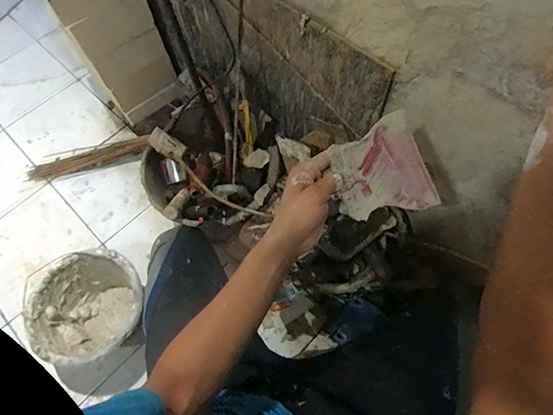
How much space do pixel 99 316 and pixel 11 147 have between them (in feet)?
2.30

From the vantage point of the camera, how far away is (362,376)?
61.5cm

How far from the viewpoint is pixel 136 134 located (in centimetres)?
120.0

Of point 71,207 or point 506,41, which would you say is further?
point 71,207

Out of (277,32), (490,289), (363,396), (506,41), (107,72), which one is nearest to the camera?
(490,289)

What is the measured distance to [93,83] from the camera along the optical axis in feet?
4.35

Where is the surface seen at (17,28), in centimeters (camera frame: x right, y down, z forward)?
(-101.5, -70.0, 145.2)

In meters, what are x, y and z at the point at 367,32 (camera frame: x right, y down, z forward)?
(0.137, -0.262, 0.557)

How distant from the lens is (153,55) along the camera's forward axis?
1.05 meters

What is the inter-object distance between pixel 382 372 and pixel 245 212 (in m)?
0.40

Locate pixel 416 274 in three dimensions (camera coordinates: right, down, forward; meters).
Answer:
(0.315, 0.149, 0.831)

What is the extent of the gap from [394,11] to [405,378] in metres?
0.55

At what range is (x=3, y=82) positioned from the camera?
1357mm

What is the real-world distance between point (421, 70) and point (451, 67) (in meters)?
0.04

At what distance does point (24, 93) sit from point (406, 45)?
1.37 m

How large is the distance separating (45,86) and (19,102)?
105 mm

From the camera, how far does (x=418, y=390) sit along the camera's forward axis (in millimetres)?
571

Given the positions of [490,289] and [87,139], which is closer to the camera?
[490,289]

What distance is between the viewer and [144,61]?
105.9 centimetres

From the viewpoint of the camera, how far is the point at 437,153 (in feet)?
2.10

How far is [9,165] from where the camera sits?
3.935 feet

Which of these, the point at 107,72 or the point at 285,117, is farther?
the point at 107,72

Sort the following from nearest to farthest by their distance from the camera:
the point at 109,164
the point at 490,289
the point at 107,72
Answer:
the point at 490,289, the point at 107,72, the point at 109,164
